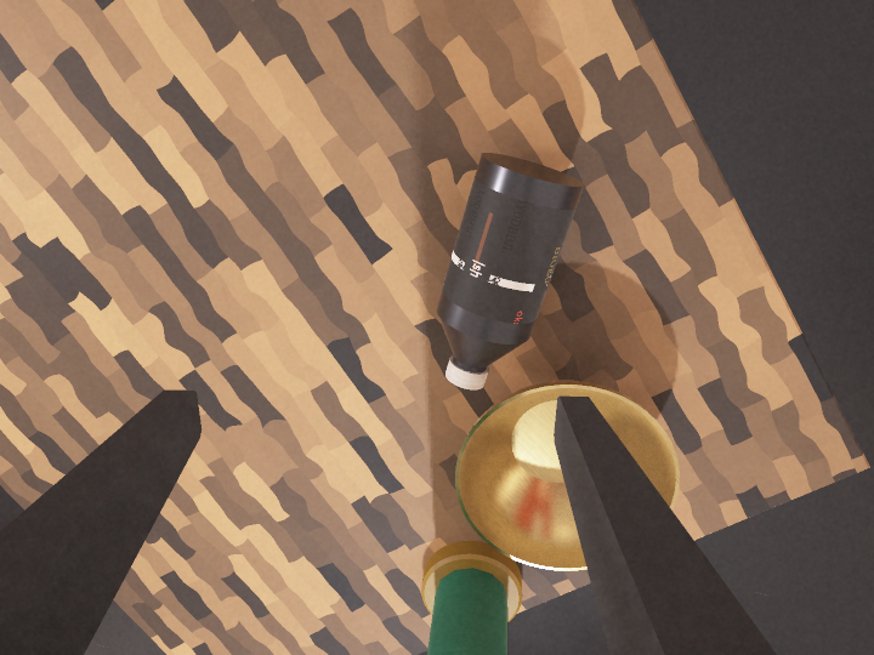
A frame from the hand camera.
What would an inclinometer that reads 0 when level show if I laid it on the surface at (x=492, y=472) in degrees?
48°
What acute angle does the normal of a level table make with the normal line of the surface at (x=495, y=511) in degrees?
57°
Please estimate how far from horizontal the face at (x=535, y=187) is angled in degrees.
4°
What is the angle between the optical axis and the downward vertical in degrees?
23°
